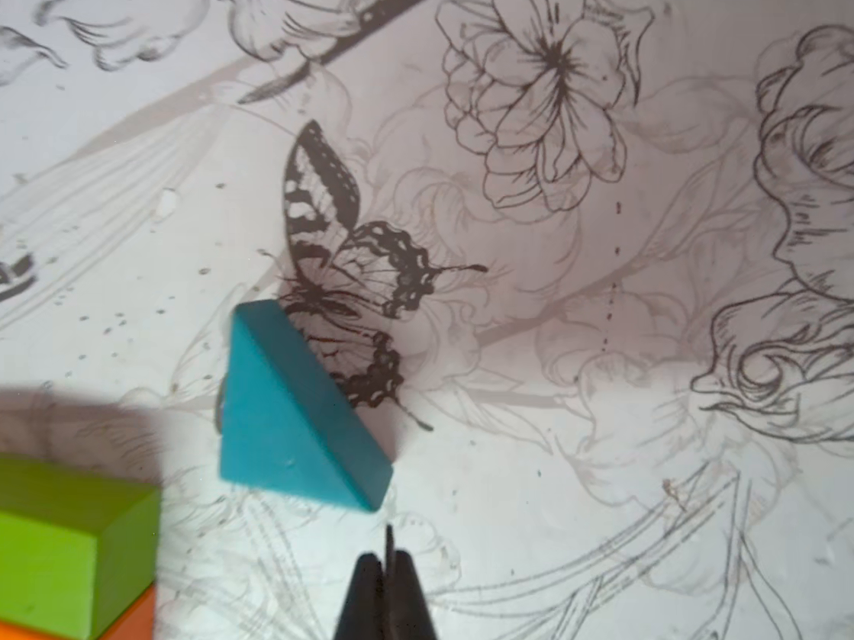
Would cropping away the right half of this picture keep the green brick seen at (30, 539) in view? Answer: Yes.
If a person has spotted the teal triangle, is looking rightward in the picture the right advice for finding the green brick seen at (30, 539)? Answer: No.
